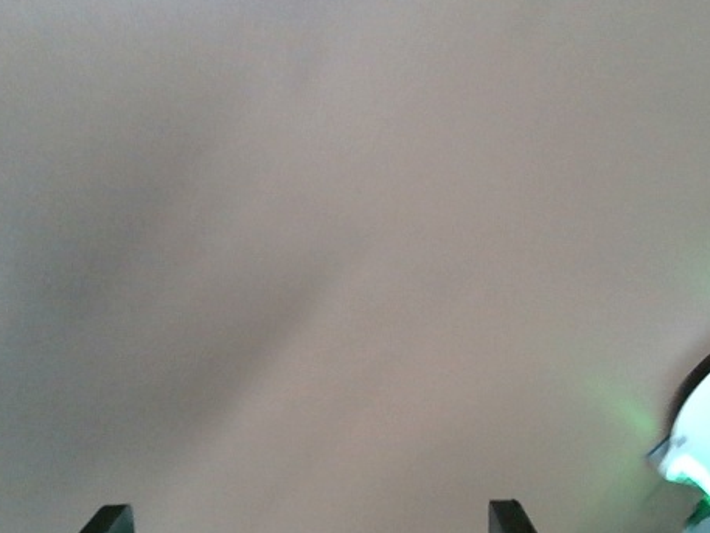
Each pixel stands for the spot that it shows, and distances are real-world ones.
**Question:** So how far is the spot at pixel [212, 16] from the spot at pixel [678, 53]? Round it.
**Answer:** approx 26 centimeters

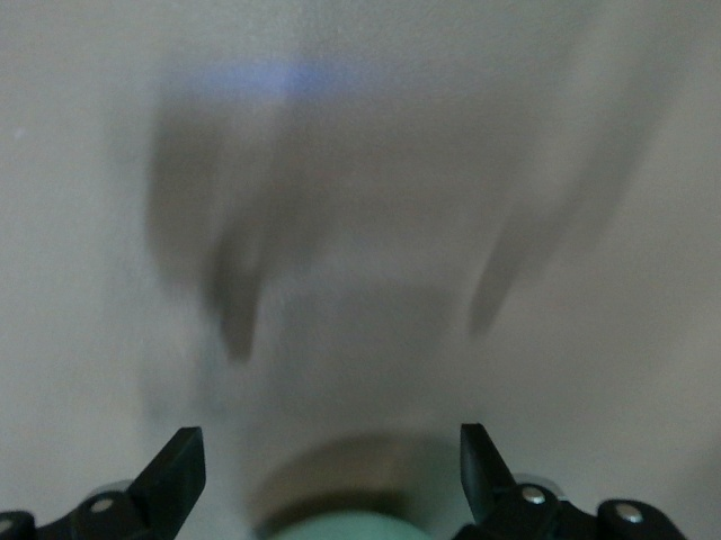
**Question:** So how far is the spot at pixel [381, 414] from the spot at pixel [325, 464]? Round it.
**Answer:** approx 4 centimeters

